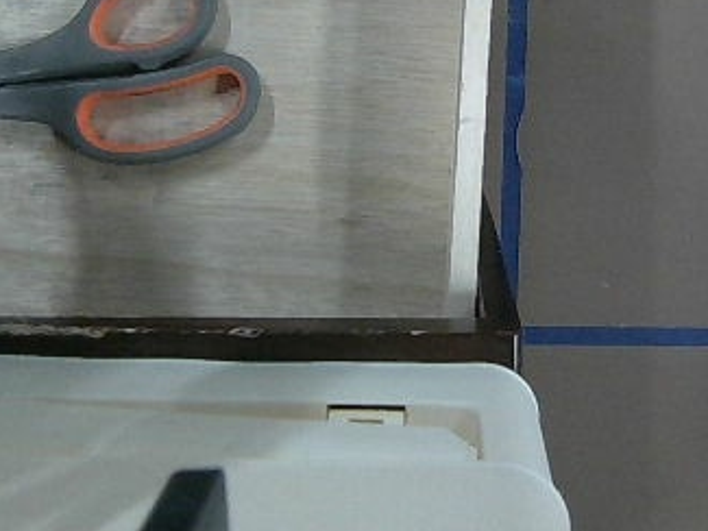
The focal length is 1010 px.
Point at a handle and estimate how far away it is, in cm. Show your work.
Position in the image: (147, 118)
Edge pixels: (114, 79), (128, 162)
Size in pixels = sqrt((128 - 114)^2 + (162 - 79)^2) = 84 px
Real size ≈ 3.2 cm
Distance from the camera = focal length * real size / size in pixels = 1010 * 3.2 / 84 = 38.5 cm
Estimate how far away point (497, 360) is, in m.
0.314
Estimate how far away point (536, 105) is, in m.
0.513
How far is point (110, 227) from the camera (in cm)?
39.1
